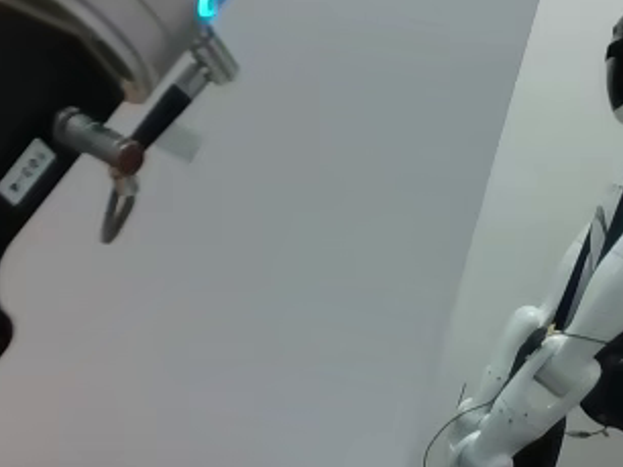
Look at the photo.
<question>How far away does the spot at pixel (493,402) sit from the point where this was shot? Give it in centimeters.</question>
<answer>206.9 cm</answer>
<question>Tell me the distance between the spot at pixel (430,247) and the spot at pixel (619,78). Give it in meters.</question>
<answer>1.362 m</answer>
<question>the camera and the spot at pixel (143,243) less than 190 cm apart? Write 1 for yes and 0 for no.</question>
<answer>1</answer>
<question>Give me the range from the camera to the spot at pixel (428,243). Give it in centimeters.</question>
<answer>80.5 cm</answer>
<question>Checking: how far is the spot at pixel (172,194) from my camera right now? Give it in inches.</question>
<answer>32.1 in</answer>
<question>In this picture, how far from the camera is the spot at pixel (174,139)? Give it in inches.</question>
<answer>31.8 in</answer>
